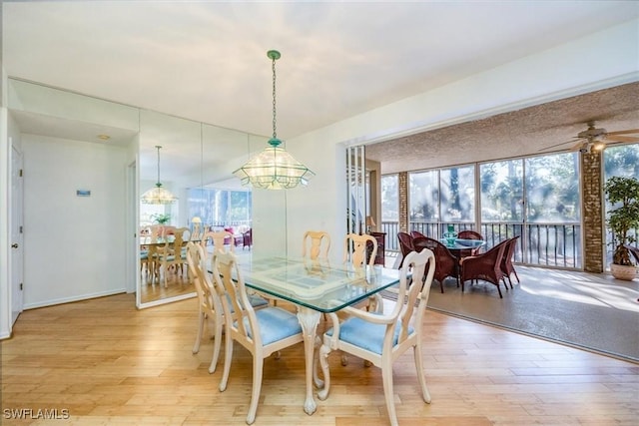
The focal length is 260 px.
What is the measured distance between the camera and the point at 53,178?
364 centimetres

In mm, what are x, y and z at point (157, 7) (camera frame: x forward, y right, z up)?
(1760, -1103, 1398)

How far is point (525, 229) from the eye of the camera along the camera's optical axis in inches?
240

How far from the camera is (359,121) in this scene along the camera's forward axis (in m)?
3.72

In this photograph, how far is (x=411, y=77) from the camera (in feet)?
8.84

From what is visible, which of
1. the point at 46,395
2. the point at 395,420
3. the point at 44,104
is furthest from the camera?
the point at 44,104

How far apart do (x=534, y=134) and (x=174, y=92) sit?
18.3 ft

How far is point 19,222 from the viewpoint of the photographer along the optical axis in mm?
3209

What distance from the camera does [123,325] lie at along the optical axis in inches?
114

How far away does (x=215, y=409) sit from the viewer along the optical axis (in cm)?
164

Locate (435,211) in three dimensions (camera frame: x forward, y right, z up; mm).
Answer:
(7598, 3415, 59)

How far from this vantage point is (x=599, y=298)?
3.55m

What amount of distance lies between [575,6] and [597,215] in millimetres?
5161

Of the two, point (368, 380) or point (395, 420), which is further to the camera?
point (368, 380)

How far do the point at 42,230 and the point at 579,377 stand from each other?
603 cm

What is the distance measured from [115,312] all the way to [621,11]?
5633 mm

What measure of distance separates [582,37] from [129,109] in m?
4.80

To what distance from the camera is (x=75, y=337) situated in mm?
2602

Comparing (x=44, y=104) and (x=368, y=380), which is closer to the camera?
(x=368, y=380)

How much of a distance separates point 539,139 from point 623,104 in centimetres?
148

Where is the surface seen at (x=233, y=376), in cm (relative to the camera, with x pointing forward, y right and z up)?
(198, -66, -126)

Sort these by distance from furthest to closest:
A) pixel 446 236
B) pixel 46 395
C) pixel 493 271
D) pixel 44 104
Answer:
pixel 446 236
pixel 493 271
pixel 44 104
pixel 46 395

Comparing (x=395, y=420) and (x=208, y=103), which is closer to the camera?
(x=395, y=420)
